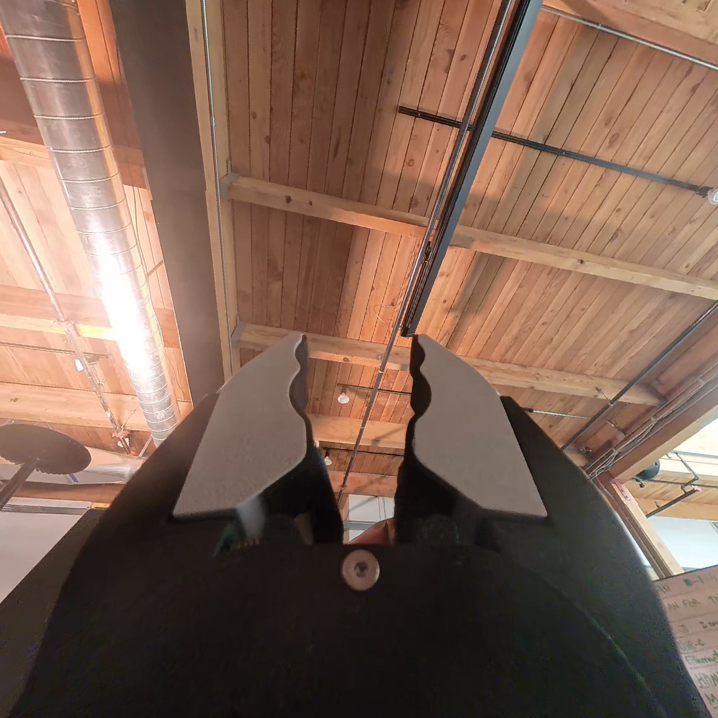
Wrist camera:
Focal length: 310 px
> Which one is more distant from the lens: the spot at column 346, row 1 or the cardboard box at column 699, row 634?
spot at column 346, row 1
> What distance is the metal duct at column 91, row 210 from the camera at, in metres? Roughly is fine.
1.56
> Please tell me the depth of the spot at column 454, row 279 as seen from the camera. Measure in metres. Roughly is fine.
2.71
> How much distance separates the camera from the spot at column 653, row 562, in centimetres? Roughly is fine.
336
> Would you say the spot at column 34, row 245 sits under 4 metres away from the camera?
Yes.
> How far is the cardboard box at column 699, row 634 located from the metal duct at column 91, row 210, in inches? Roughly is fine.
110
